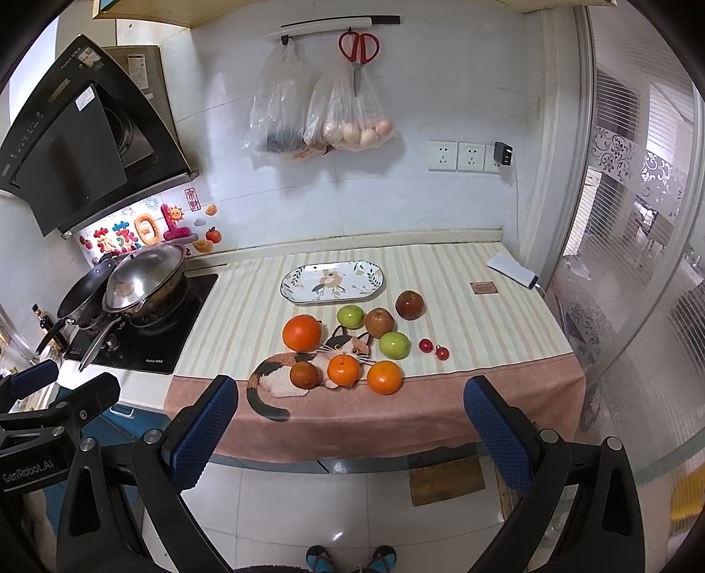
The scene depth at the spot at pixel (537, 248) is 0.702 meters.
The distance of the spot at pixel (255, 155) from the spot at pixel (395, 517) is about 1.400 meters.
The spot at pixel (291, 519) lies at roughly 0.870 meters from the camera.
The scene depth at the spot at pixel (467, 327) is 0.593 meters.
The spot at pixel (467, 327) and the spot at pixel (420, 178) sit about 0.441 meters from each other.
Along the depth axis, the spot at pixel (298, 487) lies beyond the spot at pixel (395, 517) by 0.132 meters.
